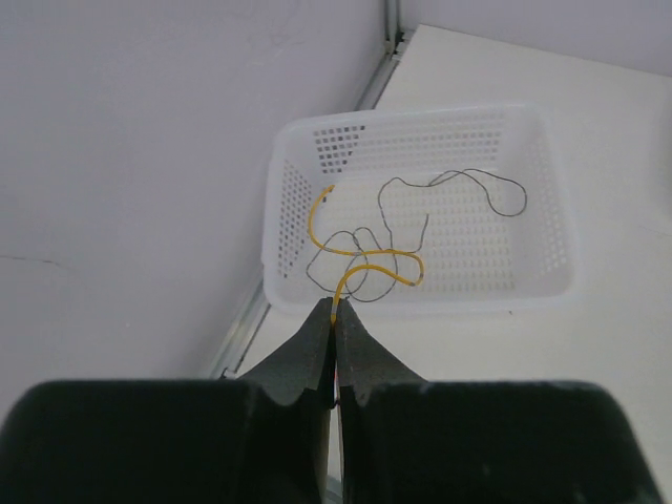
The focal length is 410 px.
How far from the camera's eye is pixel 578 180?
0.56 metres

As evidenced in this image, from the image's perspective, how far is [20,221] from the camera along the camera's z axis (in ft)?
0.96

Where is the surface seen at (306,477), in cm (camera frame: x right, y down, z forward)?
(-0.3, 3.2, 6.1)

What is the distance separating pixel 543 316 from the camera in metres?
0.51

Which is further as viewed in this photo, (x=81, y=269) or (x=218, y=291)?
(x=218, y=291)

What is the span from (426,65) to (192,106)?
0.45 metres

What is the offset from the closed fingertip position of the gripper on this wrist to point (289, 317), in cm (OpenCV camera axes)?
(-4.7, 5.9, 42.5)

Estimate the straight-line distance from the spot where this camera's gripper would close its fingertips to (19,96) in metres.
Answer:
0.25

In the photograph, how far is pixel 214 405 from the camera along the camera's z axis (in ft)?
0.10

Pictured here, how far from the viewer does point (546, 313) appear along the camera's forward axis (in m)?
0.51

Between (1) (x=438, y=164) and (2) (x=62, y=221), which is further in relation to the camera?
(1) (x=438, y=164)

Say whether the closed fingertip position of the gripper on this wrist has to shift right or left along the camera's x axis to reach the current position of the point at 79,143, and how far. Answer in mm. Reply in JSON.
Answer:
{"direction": "left", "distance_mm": 180}

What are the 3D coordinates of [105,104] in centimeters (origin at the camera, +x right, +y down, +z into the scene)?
(-16.7, -12.1, 31.7)

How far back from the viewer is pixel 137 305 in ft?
1.42

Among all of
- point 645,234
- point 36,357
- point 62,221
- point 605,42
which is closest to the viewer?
point 62,221

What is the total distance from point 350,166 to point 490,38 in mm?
336

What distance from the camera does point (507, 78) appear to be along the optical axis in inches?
25.12

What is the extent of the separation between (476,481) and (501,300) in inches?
17.01

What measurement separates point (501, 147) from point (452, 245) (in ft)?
0.49

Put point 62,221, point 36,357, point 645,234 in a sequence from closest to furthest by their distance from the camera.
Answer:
1. point 62,221
2. point 36,357
3. point 645,234

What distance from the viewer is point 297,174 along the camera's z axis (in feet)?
1.89

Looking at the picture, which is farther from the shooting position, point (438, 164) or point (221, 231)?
point (438, 164)

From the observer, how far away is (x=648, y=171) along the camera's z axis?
1.777ft

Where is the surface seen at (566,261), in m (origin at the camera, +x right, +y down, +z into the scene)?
(0.256, -0.001, 0.425)

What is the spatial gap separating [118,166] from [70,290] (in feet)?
0.37

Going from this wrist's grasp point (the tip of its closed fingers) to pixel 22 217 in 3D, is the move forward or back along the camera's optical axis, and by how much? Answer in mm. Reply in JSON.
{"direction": "forward", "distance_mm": 144}
